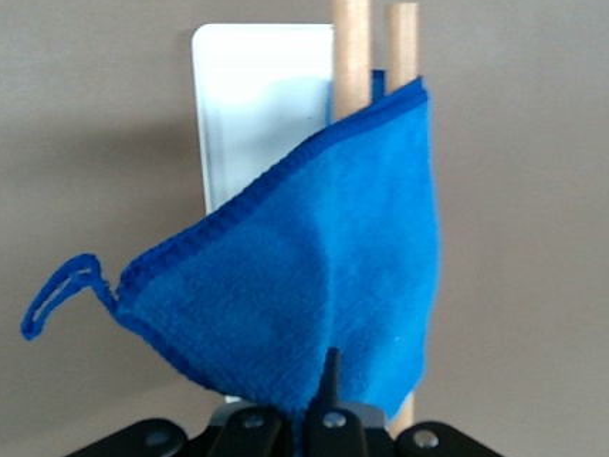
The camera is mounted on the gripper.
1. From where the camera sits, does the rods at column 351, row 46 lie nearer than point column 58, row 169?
Yep
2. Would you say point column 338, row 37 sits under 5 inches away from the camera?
Nope
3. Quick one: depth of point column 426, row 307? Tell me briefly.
7.9 inches or so.
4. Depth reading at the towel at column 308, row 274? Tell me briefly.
5.7 inches.
